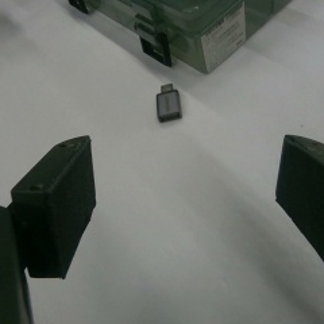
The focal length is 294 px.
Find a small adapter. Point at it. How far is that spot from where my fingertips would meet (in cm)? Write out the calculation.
Where the fingertips would meet: at (188, 184), depth: about 11.2 cm
Small adapter: at (167, 105), depth: about 17.8 cm
Forward = object depth - fingertip depth = 17.8 - 11.2 = 6.6 cm
Right of the fingertips: about -0.7 cm
Down from the fingertips: about -4.3 cm
Distance = sqrt(forward^2 + right^2 + down^2) = sqrt(6.6^2 + (-0.7)^2 + (-4.3)^2) = 7.9 cm
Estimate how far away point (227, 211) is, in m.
0.144
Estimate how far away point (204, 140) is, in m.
0.167
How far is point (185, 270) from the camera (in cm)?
13.6
